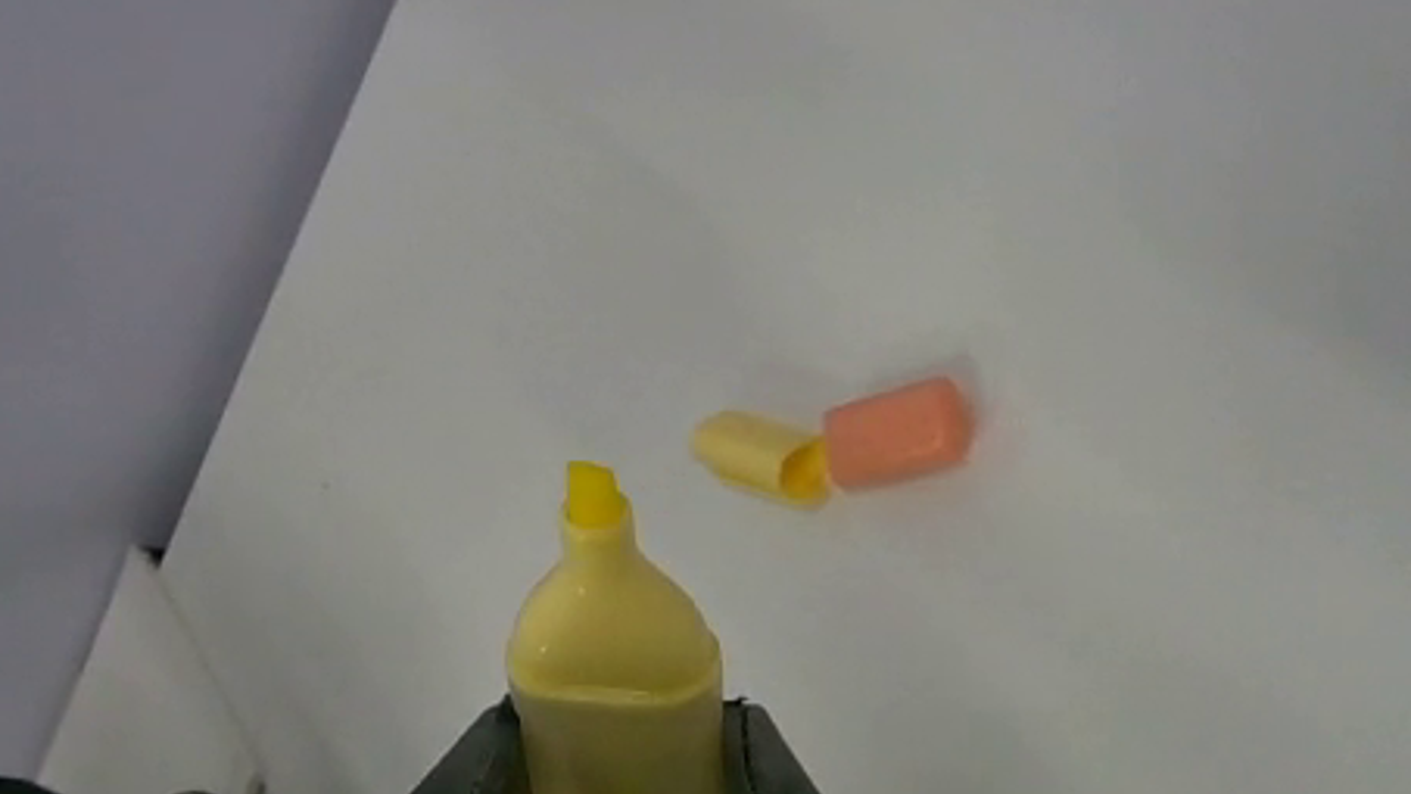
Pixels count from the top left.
The real-world length of the orange marker at pixel 901,434 comes to approximately 4.2 centimeters.
The real width of the orange marker at pixel 901,434 is roughly 2.4 centimeters.
As far as I can tell, the orange marker at pixel 901,434 is 33.2 centimeters from the camera.
The orange marker at pixel 901,434 and the small yellow eraser at pixel 777,459 sit about 4.2 centimeters from each other.
The camera is separated from the yellow marker at pixel 618,683 by 12.6 centimeters.
